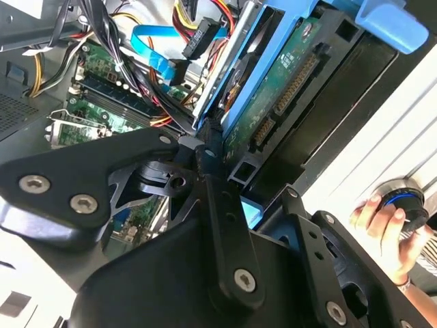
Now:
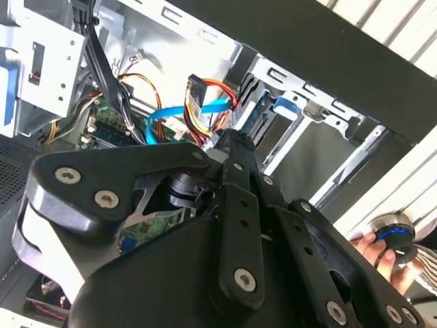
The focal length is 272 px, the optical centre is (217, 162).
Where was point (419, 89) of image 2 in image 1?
out of view
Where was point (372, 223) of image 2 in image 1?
[378, 189]
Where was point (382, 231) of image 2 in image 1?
[389, 196]
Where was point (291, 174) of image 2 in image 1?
hidden
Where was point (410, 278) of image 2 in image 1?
[419, 245]
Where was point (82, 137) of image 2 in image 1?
[70, 88]
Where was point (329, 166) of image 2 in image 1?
hidden
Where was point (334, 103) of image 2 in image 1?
out of view
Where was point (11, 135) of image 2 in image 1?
out of view
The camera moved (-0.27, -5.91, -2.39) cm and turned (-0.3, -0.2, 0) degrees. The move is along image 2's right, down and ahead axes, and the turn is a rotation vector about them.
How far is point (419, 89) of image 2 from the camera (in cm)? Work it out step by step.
Same point in image 1: out of view, so can't triangulate
Depth ≈ 15.9 cm
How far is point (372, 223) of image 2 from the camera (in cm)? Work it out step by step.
Same point in image 1: (378, 189)
Lens distortion: small
With the camera's turn undone = (378, 189) rotated by (0.3, 0.2, 0) degrees = (379, 188)
Shift in y = 188 - 223 = -35 px
Pixels from centre = 188 - 162 = 26 px
Depth = (focal length · move down - pixels from centre · move ahead) / shift = (272 · (-5.91) - 26 · (-2.39)) / (-35) = (-1607.52 - (-62.14)) / (-35) = -1545.38 / (-35) = 44.2 cm
